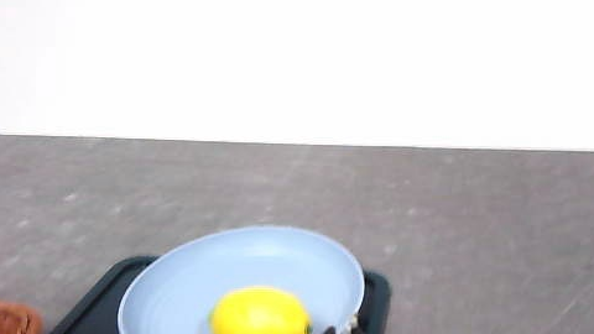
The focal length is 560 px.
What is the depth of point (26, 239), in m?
0.60
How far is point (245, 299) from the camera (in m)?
0.40
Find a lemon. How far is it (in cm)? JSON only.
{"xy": [260, 324], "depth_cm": 39.0}
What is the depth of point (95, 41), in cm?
79.3
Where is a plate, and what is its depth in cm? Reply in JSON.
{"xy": [166, 306], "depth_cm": 47.3}
